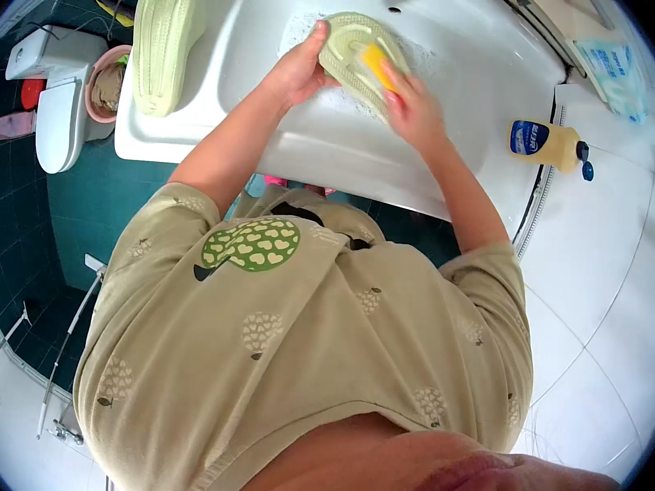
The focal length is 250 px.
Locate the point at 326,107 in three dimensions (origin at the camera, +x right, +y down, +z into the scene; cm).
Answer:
(0.0, -25.1, 41.1)

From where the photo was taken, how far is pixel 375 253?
0.867ft

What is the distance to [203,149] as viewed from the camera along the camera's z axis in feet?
0.833

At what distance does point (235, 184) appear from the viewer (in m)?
0.288

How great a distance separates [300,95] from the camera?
0.291m

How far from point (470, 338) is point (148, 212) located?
1.092 ft

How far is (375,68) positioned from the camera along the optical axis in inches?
10.73

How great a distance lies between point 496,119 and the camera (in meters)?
0.373

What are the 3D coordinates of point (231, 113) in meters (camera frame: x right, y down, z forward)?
(-0.116, -0.164, 0.265)

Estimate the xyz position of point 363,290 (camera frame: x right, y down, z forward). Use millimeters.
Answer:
(32, 40, 221)

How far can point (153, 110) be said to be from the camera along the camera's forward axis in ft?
0.837

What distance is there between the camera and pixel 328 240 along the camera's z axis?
0.219m

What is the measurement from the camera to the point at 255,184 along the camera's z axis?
1238 millimetres
